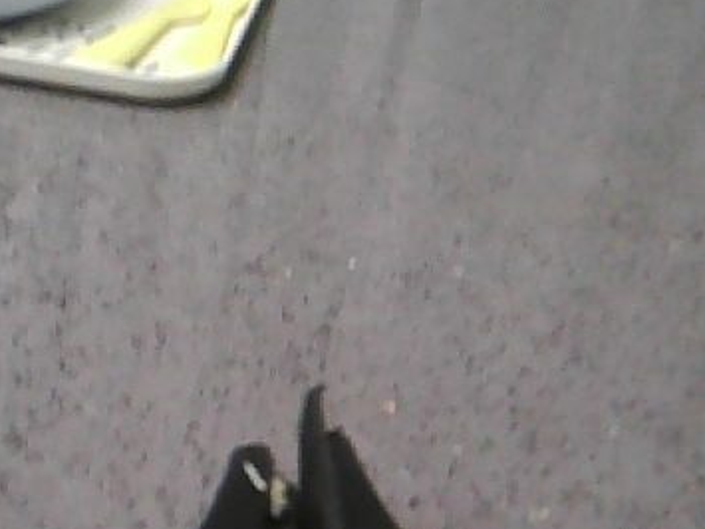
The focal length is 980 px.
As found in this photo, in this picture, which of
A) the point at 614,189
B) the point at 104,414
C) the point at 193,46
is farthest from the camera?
the point at 193,46

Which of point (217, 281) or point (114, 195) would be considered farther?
point (114, 195)

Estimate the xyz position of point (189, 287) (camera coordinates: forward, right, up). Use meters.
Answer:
(0.285, -0.048, -0.007)

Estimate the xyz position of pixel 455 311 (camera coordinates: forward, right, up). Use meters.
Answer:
(0.297, 0.031, -0.014)

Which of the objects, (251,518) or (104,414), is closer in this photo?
(251,518)

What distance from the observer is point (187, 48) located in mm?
436

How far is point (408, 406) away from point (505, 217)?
119 mm

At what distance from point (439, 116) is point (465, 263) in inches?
4.85

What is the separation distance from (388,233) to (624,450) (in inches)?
4.36

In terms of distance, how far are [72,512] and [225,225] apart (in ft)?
0.43

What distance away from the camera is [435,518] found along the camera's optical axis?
8.81 inches

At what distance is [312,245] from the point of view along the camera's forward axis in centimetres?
31.6

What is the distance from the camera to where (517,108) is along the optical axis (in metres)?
0.45

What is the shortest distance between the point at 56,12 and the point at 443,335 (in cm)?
28.1

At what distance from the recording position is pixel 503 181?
37.9 centimetres

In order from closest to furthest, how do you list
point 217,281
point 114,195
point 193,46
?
1. point 217,281
2. point 114,195
3. point 193,46

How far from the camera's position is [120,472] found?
21.9cm

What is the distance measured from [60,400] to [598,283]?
177 mm

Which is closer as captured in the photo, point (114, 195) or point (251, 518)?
point (251, 518)

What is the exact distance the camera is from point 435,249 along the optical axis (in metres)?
0.33

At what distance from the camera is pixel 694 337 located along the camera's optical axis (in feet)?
1.00

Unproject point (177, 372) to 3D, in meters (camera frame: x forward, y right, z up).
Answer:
(0.251, -0.045, -0.028)

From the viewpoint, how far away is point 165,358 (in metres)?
0.26
